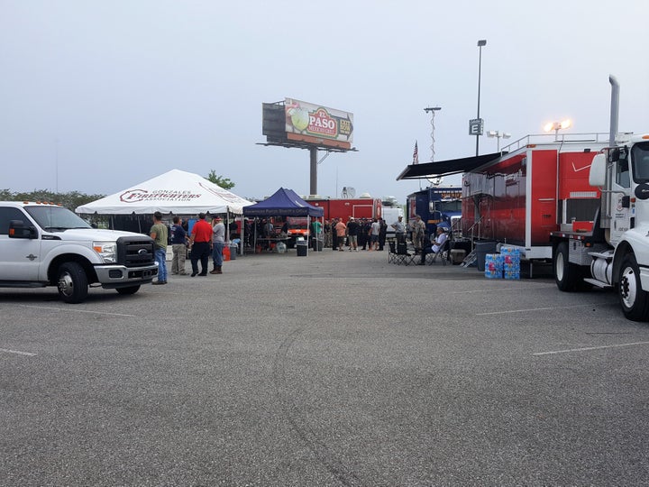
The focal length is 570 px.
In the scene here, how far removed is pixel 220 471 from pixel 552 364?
3.90m

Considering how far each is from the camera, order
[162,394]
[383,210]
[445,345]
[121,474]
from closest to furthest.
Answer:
[121,474], [162,394], [445,345], [383,210]

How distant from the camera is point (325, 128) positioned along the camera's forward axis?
7056 cm

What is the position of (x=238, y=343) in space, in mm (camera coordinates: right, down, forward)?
(-1064, 1231, 7090)

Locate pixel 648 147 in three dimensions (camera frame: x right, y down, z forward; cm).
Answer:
(511, -151, 905)

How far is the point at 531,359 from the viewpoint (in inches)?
245

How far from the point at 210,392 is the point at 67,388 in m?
1.36

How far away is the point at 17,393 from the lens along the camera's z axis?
510 centimetres

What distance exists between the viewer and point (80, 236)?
35.0ft

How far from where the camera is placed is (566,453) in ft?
12.3

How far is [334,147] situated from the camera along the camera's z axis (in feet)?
239

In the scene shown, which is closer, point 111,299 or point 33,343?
point 33,343

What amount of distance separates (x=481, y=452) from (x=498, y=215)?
13724mm

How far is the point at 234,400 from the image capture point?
15.8 ft

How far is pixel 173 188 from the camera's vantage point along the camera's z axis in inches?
958

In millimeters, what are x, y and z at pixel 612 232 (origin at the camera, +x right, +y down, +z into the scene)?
(4925, -193, 9812)

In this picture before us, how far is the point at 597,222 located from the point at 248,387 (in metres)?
7.76

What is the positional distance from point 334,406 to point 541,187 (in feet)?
35.2

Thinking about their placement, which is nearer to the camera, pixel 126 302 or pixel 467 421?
pixel 467 421

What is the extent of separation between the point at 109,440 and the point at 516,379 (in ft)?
11.9

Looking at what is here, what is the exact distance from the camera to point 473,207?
20.5 metres

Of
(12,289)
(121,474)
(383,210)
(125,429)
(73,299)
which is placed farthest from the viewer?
(383,210)

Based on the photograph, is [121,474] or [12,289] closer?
[121,474]
